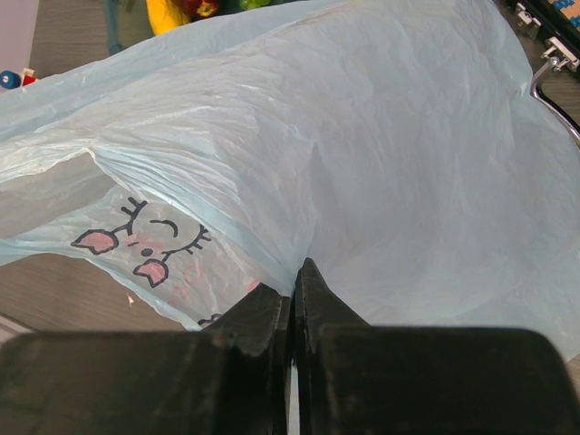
Q1. Given the spot at pixel (132, 404) and the spot at pixel (265, 256), return the one closer to the camera.
A1. The spot at pixel (132, 404) is in front.

Q2. Depth estimate for the spot at pixel (240, 201), please. Give it in cm.
A2. Estimated at 11.7 centimeters.

Q3. How far back is the spot at pixel (86, 279) relative to the spot at pixel (25, 171), as seen by the camera, in cm?
A3. Close to 46.0 centimeters.

Q4. What depth does the camera see the spot at pixel (18, 101) at, in cm?
A4. Around 15.4 centimeters.

